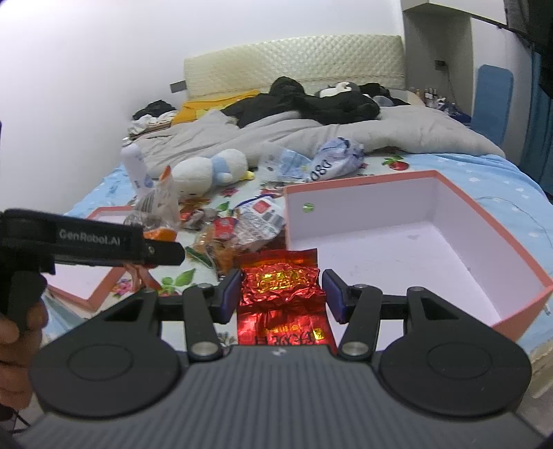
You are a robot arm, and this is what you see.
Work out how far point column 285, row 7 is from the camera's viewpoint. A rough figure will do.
Around 1.56 m

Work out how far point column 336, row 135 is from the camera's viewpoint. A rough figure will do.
Around 0.80 m

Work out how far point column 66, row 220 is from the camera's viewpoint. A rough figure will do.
Around 0.09 m

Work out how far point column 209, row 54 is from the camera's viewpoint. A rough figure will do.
Around 1.77 m

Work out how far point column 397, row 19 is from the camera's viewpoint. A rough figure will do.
Around 1.48 m

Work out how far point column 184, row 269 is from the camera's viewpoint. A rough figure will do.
Around 0.47 m

